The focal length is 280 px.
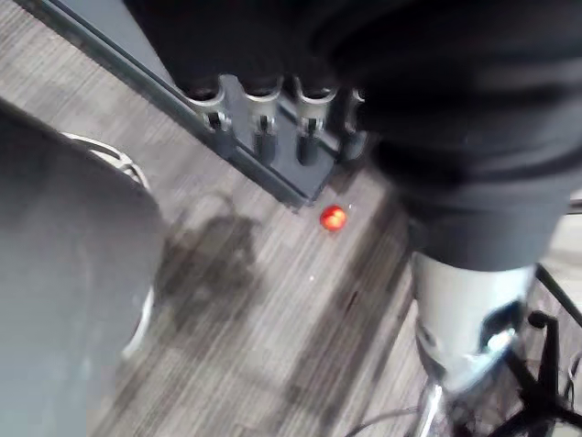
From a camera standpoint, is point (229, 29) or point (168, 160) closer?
point (229, 29)

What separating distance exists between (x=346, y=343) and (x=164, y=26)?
2.337 feet

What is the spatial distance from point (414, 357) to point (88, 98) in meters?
0.940

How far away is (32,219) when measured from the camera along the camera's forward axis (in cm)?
13.0

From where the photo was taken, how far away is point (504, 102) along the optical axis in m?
0.052

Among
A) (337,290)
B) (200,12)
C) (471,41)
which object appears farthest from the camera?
(337,290)

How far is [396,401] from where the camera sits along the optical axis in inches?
27.76

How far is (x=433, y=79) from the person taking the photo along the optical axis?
0.182 feet

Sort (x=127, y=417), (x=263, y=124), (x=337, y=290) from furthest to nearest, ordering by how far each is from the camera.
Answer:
1. (x=337, y=290)
2. (x=127, y=417)
3. (x=263, y=124)

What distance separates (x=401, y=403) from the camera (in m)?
0.711

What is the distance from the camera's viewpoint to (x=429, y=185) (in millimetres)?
74

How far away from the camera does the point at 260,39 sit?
0.234ft

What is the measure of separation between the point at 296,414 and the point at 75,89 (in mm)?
776

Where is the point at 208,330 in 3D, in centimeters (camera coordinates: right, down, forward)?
(-16.6, 22.6, 56.4)

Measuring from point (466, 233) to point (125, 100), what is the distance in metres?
0.622

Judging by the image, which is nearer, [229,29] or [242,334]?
[229,29]

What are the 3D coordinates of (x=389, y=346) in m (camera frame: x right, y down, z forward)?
(0.256, 0.333, 0.710)

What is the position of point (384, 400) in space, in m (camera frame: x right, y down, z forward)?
(0.239, 0.464, 0.692)

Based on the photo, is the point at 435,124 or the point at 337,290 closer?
the point at 435,124

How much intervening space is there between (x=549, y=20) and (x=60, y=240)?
0.187 meters

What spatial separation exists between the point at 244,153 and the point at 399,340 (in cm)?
61.1

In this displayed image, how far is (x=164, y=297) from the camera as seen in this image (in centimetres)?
54.3

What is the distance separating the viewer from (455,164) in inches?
2.63
